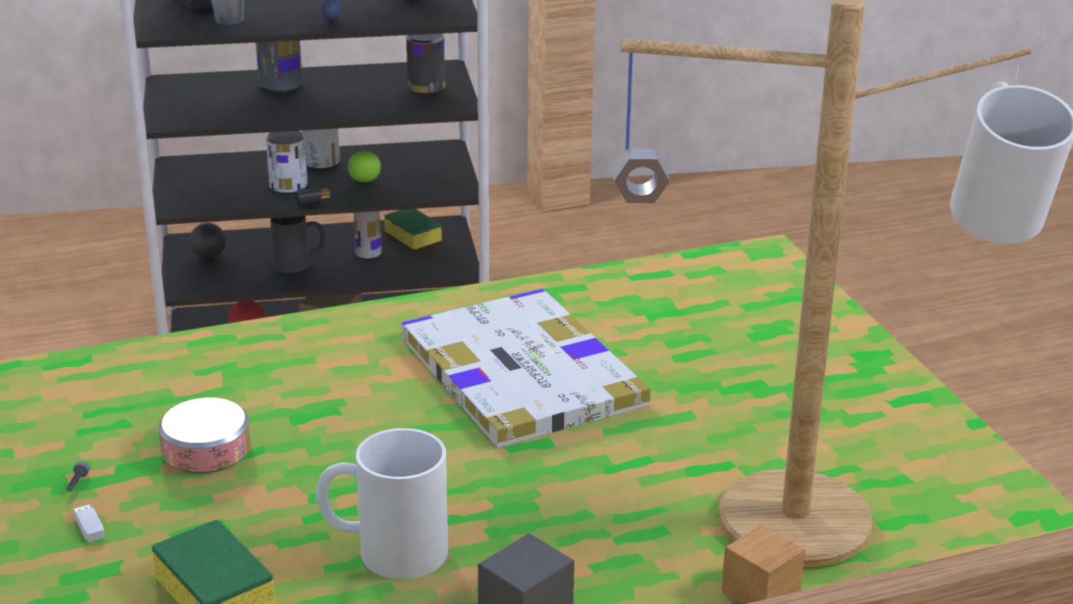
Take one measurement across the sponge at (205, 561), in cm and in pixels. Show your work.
Physical size ~ 9.2 cm
Edges: (153, 561), (259, 561)
Size in the image = 259 - 153 = 106 px
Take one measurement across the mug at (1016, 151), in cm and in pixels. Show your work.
Physical size ~ 12.4 cm
Edges: (991, 240), (1035, 88)
Size in the image = sqrt((1035 - 991)**2 + (240 - 88)**2) = 158 px
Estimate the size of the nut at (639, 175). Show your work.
Physical size ~ 4.3 cm
Edges: (613, 175), (667, 175)
Size in the image = 667 - 613 = 54 px
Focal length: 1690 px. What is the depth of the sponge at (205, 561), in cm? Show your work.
Depth = focal length * physical size / size in the image = 1690 * 9.2 / 106 = 146.7 cm
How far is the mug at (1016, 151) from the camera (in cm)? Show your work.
Depth = focal length * physical size / size in the image = 1690 * 12.4 / 158 = 132.6 cm
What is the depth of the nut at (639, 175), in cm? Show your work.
Depth = focal length * physical size / size in the image = 1690 * 4.3 / 54 = 134.6 cm
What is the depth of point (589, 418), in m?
1.666
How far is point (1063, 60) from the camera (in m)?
4.308
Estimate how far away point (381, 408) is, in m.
1.688
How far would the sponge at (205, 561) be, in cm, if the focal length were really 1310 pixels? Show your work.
Depth = focal length * physical size / size in the image = 1310 * 9.2 / 106 = 113.7 cm
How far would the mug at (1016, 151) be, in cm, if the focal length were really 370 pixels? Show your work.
Depth = focal length * physical size / size in the image = 370 * 12.4 / 158 = 29.0 cm
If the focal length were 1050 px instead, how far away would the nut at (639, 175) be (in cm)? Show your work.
Depth = focal length * physical size / size in the image = 1050 * 4.3 / 54 = 83.6 cm
